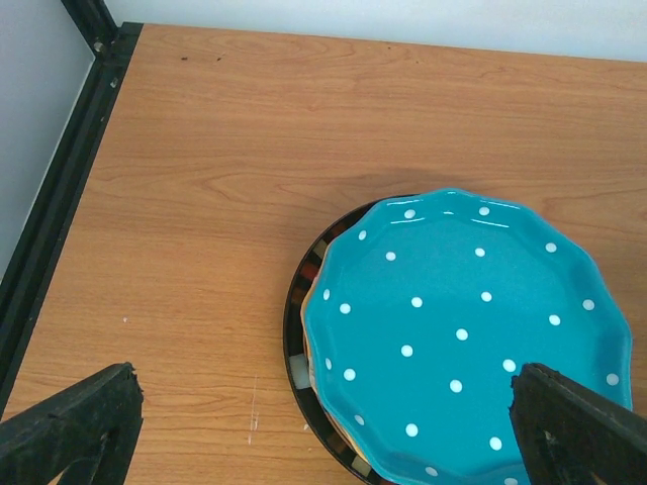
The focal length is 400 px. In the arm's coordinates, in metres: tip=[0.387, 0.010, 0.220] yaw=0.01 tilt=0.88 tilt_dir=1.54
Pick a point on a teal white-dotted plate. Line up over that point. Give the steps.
Teal white-dotted plate: pixel (452, 287)
Going straight down, the gripper lands at: (313, 414)
Gap right in the picture ≈ 0.094 m
Gap up in the picture ≈ 0.080 m
Picture right, in the arm's axes = (cos(yaw), sin(yaw)) = (cos(0.01), sin(0.01)) = (1.000, 0.010)
Picture up, in the arm's axes = (-sin(yaw), cos(yaw)) = (-0.010, 1.000)
Move = gap right × picture right + gap up × picture up = 0.094 × (1.000, 0.010) + 0.080 × (-0.010, 1.000) = (0.093, 0.081) m
Target = tip + move = (0.387, 0.010) + (0.093, 0.081) = (0.480, 0.091) m
Length of the move = √(0.093² + 0.081²) = 0.123 m
Already lined up (within 0.02 m)? 0.123 ≥ 0.02, so no
